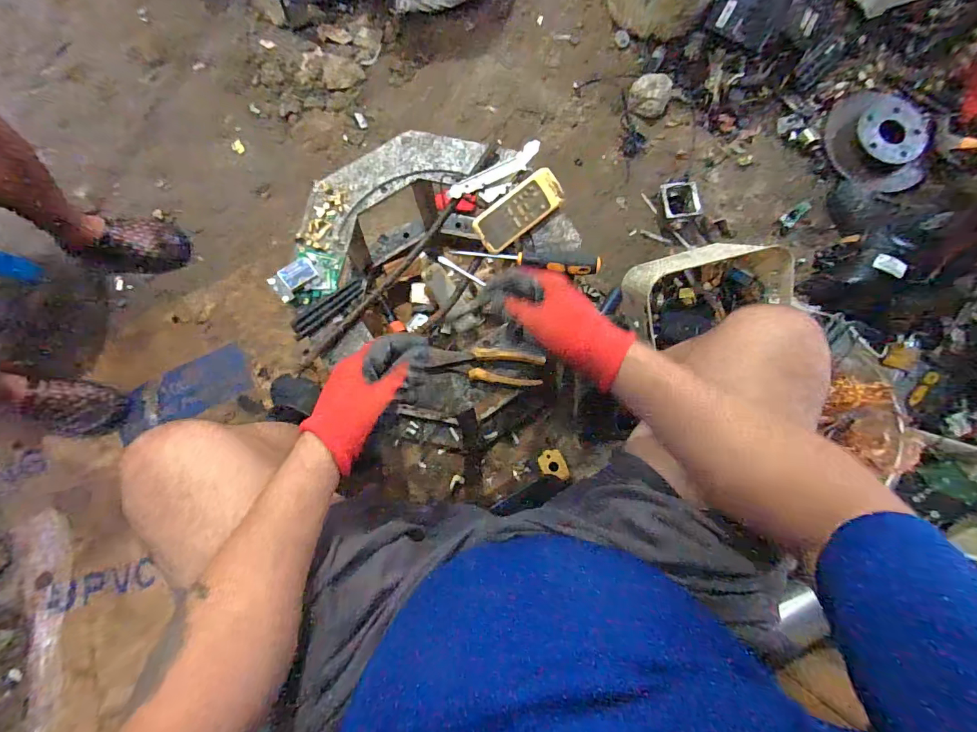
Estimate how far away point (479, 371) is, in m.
0.556
